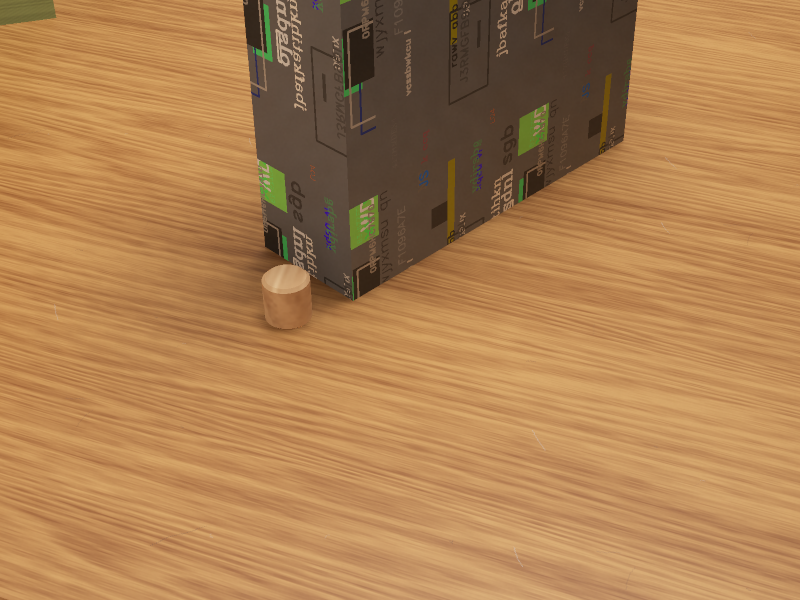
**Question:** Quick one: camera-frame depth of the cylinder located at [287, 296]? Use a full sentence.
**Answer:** The camera is separated from the cylinder located at [287, 296] by 55.6 centimetres.

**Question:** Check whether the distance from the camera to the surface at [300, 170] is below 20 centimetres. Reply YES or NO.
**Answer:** NO

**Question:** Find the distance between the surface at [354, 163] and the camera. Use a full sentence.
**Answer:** The camera is separated from the surface at [354, 163] by 54.3 centimetres.

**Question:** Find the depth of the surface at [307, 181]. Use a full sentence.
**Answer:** The surface at [307, 181] has a depth from the camera of 56.7 centimetres.

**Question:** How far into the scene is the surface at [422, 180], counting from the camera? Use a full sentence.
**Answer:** The distance from the camera to the surface at [422, 180] is 58.1 centimetres.

